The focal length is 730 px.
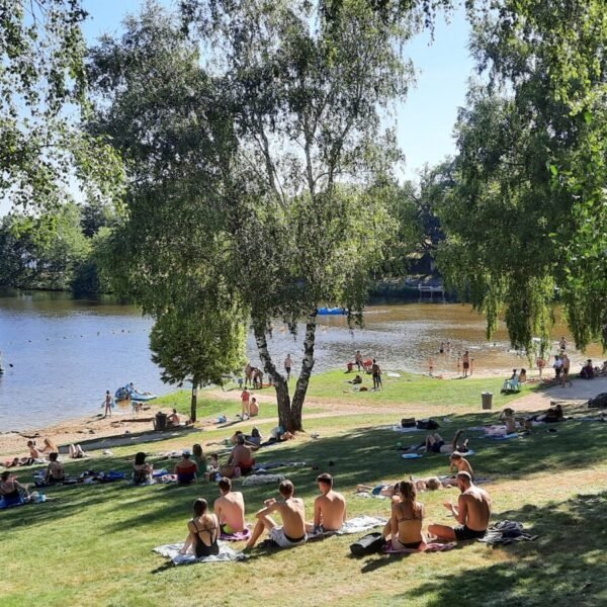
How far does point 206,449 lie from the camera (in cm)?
2388

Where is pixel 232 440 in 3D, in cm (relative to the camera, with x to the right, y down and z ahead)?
(-235, 451, 2395)

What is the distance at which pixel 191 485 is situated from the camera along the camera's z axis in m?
16.8

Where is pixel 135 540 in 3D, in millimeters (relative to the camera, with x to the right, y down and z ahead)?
(-2858, 4025, 12359)

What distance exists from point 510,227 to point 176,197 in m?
10.2

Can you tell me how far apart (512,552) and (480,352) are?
1780 inches

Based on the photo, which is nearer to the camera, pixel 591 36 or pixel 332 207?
pixel 591 36

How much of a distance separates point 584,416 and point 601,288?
10.5 m

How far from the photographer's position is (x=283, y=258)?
2203 centimetres

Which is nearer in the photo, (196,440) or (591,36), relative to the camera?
(591,36)

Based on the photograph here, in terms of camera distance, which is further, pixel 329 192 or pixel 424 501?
pixel 329 192

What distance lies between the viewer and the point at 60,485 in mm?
19391

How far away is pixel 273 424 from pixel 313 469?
12087mm

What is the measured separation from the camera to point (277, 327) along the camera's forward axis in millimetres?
71562

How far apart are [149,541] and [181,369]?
21.3 m

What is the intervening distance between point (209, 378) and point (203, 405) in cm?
455

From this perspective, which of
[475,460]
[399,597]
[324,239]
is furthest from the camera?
[324,239]

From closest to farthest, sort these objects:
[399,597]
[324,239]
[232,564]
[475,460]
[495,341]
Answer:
[399,597]
[232,564]
[475,460]
[324,239]
[495,341]

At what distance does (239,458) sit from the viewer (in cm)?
1720

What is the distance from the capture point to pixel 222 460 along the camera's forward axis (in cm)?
2025

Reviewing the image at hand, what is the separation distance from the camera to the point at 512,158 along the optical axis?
22969 millimetres

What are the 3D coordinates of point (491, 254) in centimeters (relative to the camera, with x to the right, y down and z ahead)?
(583, -152, 2262)

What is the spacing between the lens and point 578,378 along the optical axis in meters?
33.9
